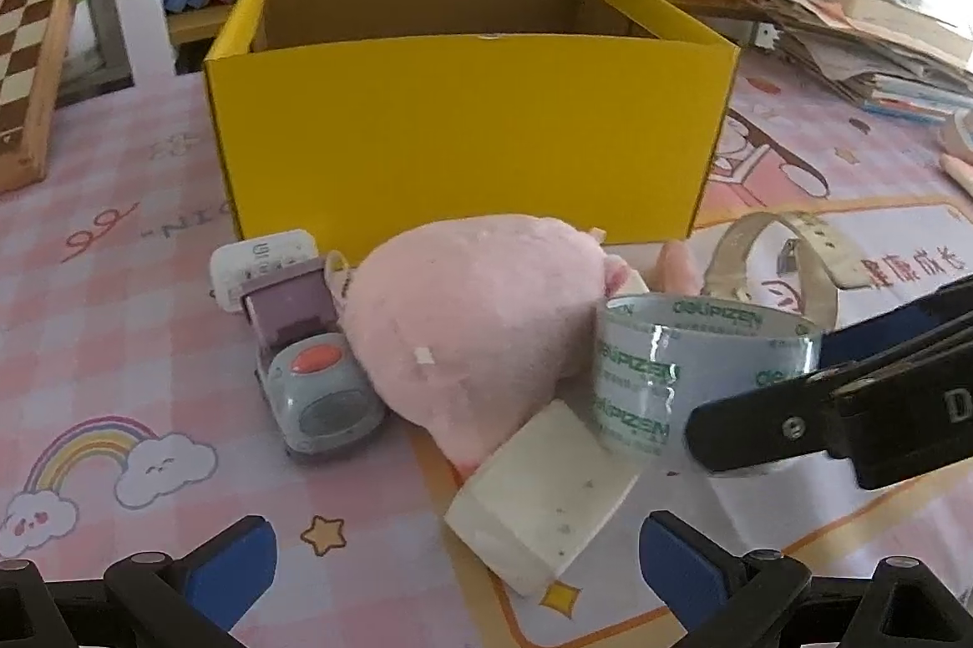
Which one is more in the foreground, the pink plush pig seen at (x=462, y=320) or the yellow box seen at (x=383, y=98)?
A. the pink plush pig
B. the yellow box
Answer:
A.
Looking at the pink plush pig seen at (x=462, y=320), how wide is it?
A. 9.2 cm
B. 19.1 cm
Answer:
A.
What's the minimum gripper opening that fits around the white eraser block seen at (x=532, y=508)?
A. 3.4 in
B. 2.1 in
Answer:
B.
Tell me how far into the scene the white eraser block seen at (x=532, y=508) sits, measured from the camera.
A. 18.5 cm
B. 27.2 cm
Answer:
A.
